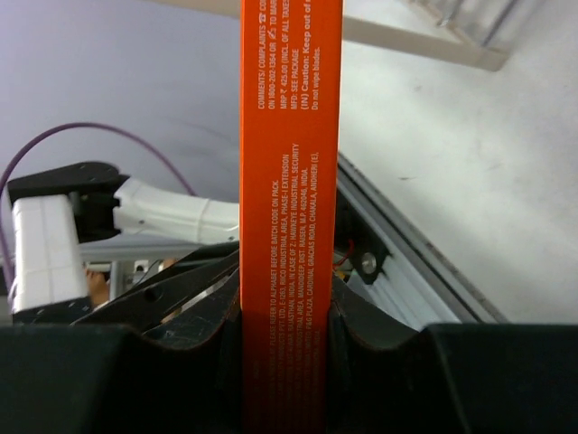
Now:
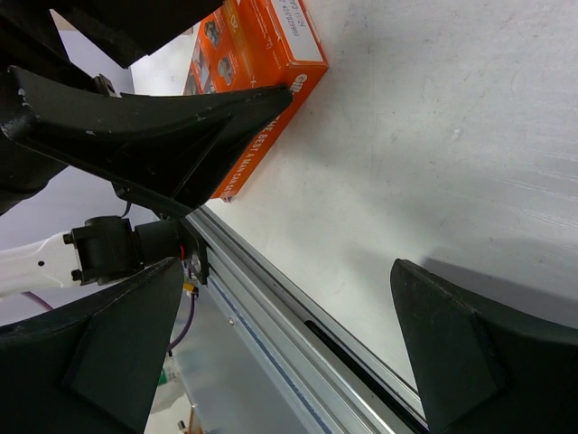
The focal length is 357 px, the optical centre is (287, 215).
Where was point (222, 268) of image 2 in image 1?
[407, 285]
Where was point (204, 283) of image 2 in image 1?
[367, 282]
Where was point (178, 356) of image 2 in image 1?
hidden
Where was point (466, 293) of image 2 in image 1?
on the gripper
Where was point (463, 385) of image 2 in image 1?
on the gripper
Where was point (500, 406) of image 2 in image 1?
on the gripper
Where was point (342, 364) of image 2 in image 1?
out of view
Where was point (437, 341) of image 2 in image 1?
on the gripper
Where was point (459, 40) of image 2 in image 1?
out of view
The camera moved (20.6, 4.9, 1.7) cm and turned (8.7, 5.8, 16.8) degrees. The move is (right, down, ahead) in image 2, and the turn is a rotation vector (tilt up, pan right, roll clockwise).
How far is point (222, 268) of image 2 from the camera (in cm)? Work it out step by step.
Same point in image 1: (407, 285)
Lens distortion: small
With the camera's turn undone = (407, 285) rotated by (-8.7, -5.8, -16.8) degrees = (395, 306)
Shift in x = 395 − 222 = 173 px
Pixels from centre = 395 − 287 = 108 px
Depth = (focal length × move right − pixels from centre × move ahead) ÷ shift = (357 × 20.6 − 108 × 1.7) ÷ 173 = (7354.2 − 183.6) ÷ 173 = 7170.6 ÷ 173 = 41.4 cm
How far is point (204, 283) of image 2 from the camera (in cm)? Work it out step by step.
Same point in image 1: (367, 282)
Lens distortion: small
With the camera's turn undone = (367, 282) rotated by (-8.7, -5.8, -16.8) degrees = (356, 316)
Shift in x = 356 − 204 = 152 px
Pixels from centre = 356 − 287 = 69 px
Depth = (focal length × move right − pixels from centre × move ahead) ÷ shift = (357 × 20.6 − 69 × 1.7) ÷ 152 = (7354.2 − 117.3) ÷ 152 = 7236.9 ÷ 152 = 47.6 cm
